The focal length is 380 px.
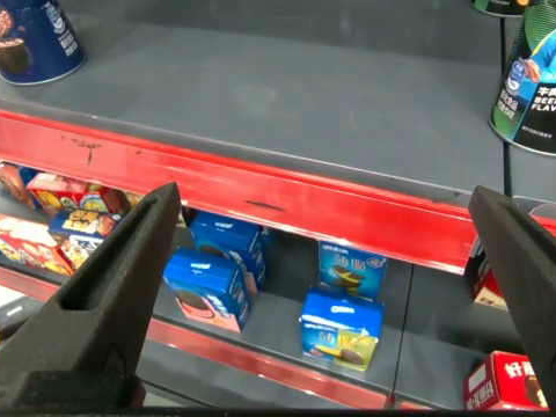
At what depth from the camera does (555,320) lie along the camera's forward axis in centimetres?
7.8

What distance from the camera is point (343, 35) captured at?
0.325m

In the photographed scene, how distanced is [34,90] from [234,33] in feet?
0.556

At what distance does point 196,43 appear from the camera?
1.099 feet

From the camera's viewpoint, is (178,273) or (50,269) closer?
(178,273)

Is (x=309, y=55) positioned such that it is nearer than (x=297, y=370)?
Yes

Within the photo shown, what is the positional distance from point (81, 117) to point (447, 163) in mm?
253

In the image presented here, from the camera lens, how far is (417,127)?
240 mm

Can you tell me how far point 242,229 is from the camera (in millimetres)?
539

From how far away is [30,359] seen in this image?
6.7 cm

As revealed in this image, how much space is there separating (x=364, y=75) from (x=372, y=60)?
0.023 metres

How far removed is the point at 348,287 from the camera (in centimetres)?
57.4

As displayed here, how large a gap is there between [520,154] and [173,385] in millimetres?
838

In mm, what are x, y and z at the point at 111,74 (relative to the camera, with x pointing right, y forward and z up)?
(-134, 313, 109)

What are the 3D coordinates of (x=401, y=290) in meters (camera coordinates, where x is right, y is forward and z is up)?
(0.203, 0.610, -0.134)

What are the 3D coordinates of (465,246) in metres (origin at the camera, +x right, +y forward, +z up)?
(0.108, 0.211, -0.022)

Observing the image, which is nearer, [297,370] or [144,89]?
[144,89]

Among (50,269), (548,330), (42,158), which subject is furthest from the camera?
(50,269)

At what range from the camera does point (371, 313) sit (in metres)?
0.459

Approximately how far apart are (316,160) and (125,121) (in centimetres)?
14.1

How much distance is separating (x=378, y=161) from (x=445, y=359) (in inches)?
17.38

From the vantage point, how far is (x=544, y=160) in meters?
0.210

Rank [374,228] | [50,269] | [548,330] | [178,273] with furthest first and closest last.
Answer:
[50,269]
[178,273]
[374,228]
[548,330]
